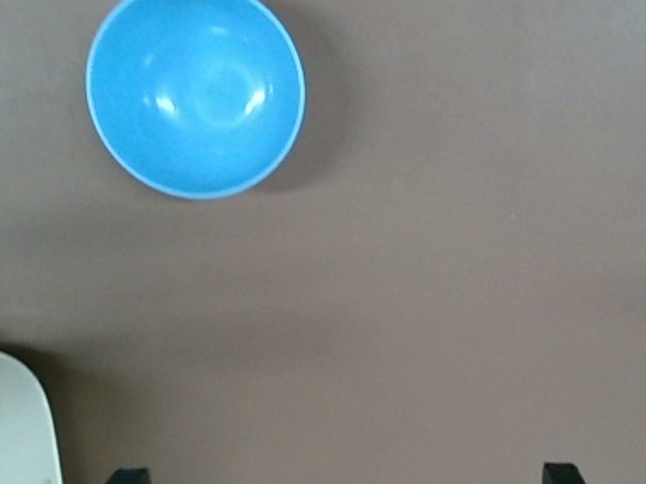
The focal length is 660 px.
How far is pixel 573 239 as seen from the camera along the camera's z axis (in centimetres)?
47.5

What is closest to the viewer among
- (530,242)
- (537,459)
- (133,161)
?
(133,161)

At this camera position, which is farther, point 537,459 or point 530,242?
point 537,459

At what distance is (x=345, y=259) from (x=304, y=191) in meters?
0.06

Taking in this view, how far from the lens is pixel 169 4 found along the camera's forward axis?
0.43 metres

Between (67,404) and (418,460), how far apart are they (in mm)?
276

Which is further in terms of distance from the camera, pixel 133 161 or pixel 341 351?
pixel 341 351

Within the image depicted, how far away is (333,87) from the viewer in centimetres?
46.5

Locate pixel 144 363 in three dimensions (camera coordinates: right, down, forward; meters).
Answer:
(-0.134, 0.092, 0.519)

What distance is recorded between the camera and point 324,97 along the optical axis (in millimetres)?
467

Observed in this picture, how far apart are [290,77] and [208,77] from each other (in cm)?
6.7

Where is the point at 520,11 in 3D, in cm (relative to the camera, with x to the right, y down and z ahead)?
(13.7, -16.0, 44.3)

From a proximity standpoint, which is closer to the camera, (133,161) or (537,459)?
(133,161)

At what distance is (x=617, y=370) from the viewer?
49.5cm

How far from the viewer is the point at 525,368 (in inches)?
19.68

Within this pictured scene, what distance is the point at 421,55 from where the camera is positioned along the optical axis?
17.90 inches

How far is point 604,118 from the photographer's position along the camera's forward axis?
0.45 metres

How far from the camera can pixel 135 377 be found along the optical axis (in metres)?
0.52

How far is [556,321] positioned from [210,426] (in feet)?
0.92

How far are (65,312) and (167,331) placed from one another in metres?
0.08

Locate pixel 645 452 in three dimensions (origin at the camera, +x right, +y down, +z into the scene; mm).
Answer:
(260, 170, 509)

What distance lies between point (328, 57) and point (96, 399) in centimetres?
31.4

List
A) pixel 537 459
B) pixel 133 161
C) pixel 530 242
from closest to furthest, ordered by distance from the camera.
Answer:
pixel 133 161, pixel 530 242, pixel 537 459
